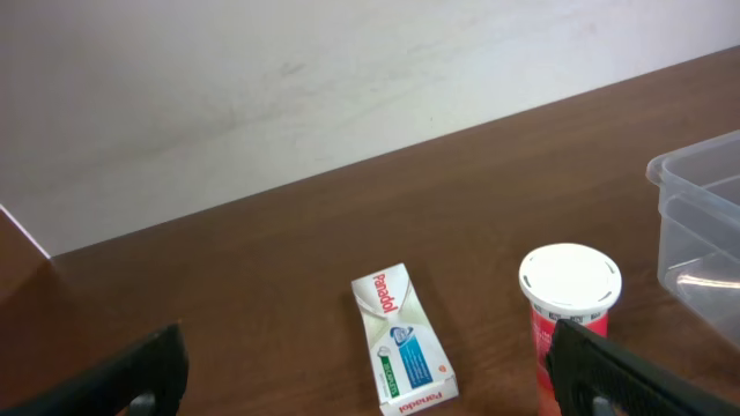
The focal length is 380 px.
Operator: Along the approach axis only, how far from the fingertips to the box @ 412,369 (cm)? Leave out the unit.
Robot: 10.6
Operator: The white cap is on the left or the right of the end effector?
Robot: right
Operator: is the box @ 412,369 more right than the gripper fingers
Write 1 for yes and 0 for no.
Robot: 1
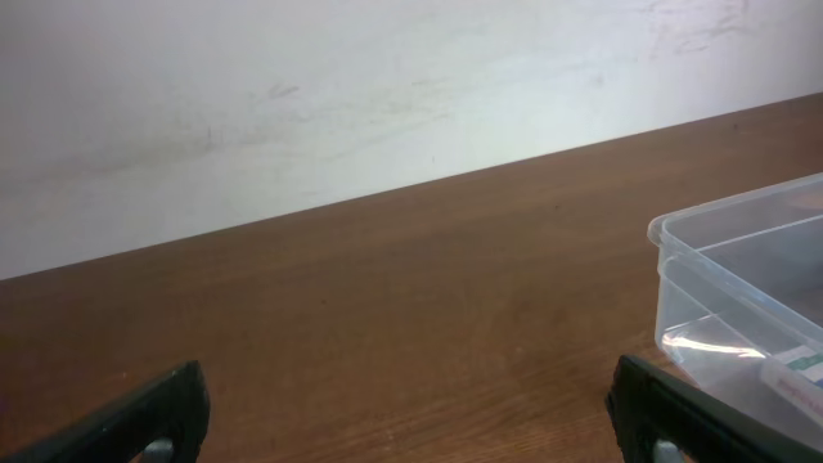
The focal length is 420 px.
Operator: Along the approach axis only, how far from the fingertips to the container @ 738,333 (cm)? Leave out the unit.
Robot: 11.0
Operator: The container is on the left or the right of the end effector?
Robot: right
